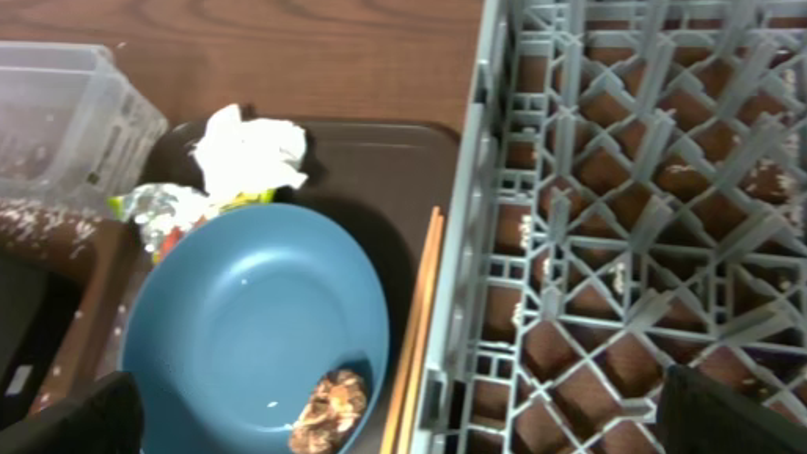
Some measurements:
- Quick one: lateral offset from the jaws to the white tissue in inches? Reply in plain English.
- Just about 5.1 inches left.
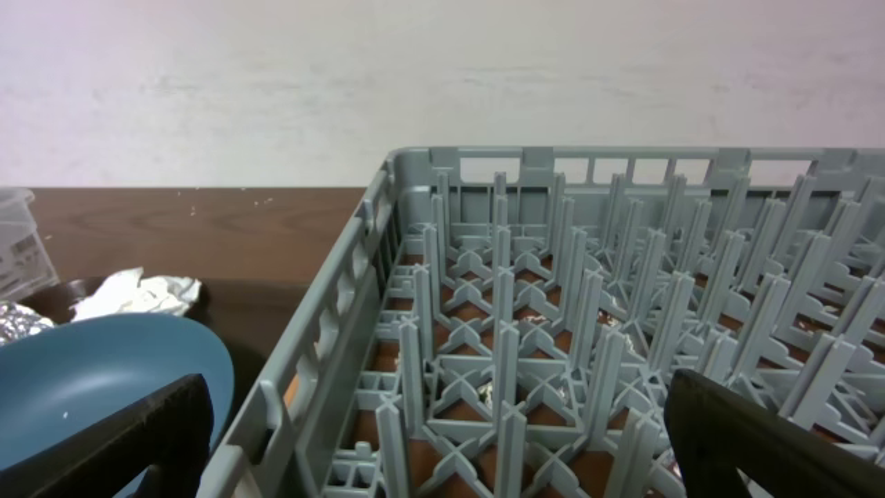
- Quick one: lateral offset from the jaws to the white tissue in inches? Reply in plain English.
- Just about 10.6 inches left.
